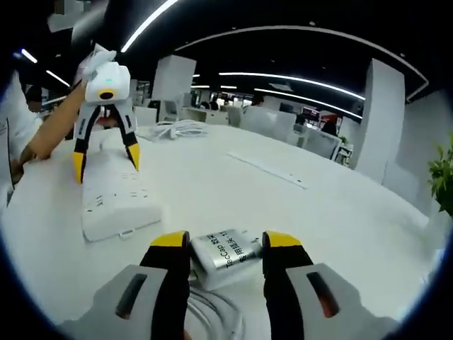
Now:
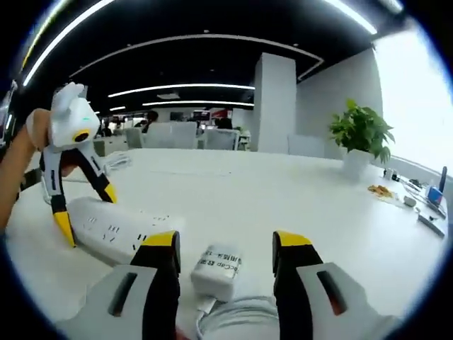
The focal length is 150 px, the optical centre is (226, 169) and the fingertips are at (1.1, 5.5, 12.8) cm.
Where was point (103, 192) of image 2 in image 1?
[127, 149]
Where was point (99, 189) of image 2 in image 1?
[126, 145]
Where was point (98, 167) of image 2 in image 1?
[130, 125]
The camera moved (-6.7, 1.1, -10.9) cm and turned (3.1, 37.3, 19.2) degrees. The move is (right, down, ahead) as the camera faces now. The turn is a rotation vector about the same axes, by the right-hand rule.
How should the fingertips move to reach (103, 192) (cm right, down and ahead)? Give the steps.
In image 1: (127, 149)
Lens distortion: large, but it has little effect on this depth
Corrected for the turn = (127, 149) rotated by (-3.1, -37.3, -19.2) degrees = (-204, 253)
Shift in x = -204 - 103 = -307 px
Pixels from centre = -204 - 226 = -430 px
Depth = (focal length × move right - pixels from centre × move ahead) / shift = (150 × (-6.7) - (-430) × (-10.9)) / (-307) = (-1005 - 4687) / (-307) = -5692 / (-307) = 18.5 cm
Right of the camera ≈ -20.3 cm
Down from the camera ≈ 3.8 cm
Offset = (right, down, depth) - fingertips = (-20.3, 3.8, 18.5) - (1.1, 5.5, 12.8) = (-21.4, -1.7, 5.7) cm
Would the fingertips close on that exact spot? no
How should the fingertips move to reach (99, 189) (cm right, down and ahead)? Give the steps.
In image 1: (126, 145)
Lens distortion: large, but it has little effect on this depth
Corrected for the turn = (126, 145) rotated by (-3.1, -37.3, -19.2) degrees = (-215, 245)
Shift in x = -215 - 99 = -314 px
Pixels from centre = -215 - 226 = -441 px
Depth = (focal length × move right - pixels from centre × move ahead) / shift = (150 × (-6.7) - (-441) × (-10.9)) / (-314) = (-1005 - 4806.9) / (-314) = -5811.9 / (-314) = 18.5 cm
Right of the camera ≈ -21.5 cm
Down from the camera ≈ 3.4 cm
Offset = (right, down, depth) - fingertips = (-21.5, 3.4, 18.5) - (1.1, 5.5, 12.8) = (-22.6, -2.1, 5.7) cm
Would the fingertips close on that exact spot? no
